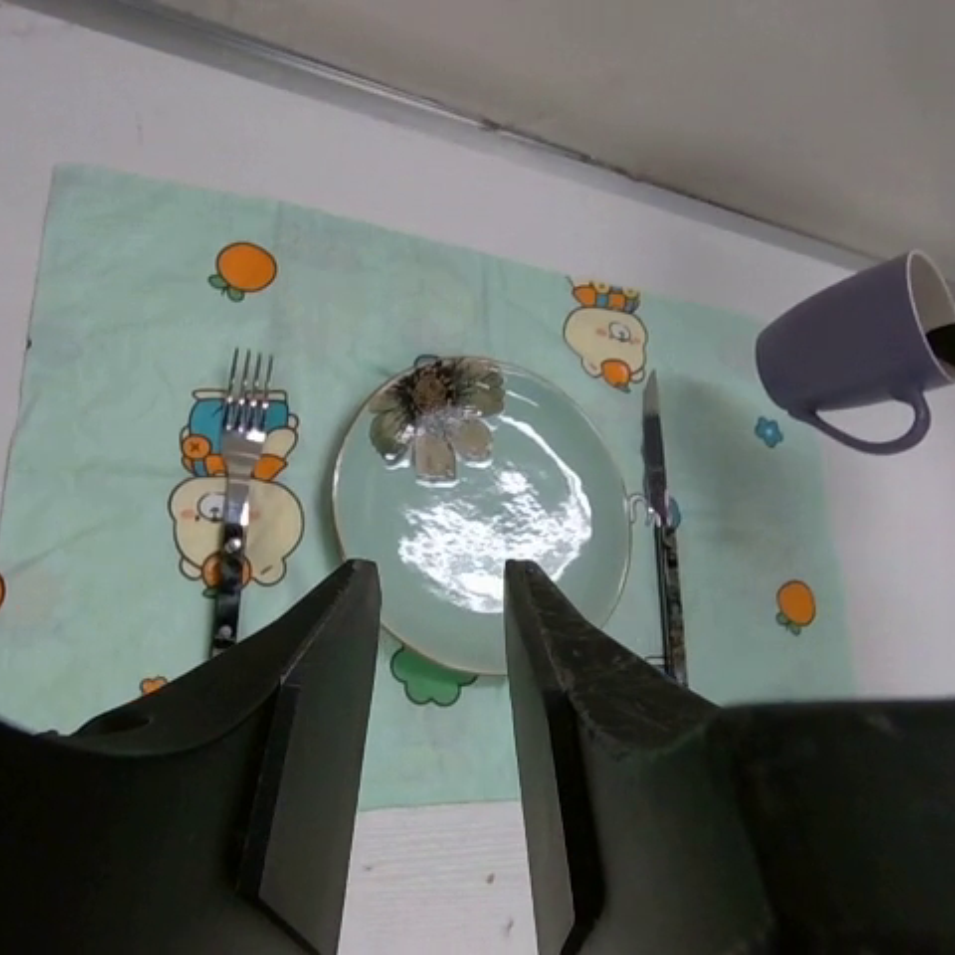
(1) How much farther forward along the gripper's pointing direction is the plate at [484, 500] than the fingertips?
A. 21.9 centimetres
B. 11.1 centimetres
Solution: A.
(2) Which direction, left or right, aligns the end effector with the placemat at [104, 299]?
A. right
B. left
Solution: B.
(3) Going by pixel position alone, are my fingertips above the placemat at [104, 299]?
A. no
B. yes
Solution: A.
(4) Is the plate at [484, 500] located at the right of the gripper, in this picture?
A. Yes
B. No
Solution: A.
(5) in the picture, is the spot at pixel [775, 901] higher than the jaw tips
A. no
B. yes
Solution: A.
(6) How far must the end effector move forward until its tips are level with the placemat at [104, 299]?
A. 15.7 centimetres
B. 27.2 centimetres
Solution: B.
